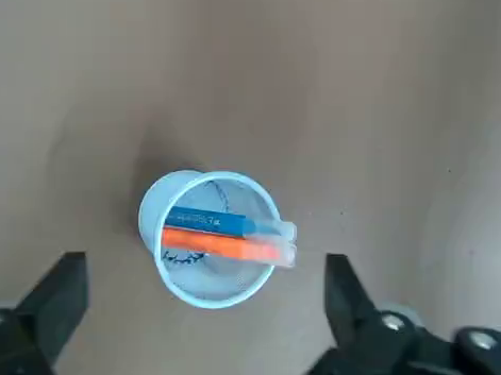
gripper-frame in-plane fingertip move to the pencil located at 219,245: Left 1 mm / down 43 mm
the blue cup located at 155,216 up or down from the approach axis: Down
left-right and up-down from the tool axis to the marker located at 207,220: Left 10 mm / down 33 mm
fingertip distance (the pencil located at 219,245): 121 mm
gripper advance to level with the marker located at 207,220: 133 mm
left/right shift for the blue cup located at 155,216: Left 44 mm
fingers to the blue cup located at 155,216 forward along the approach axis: 118 mm
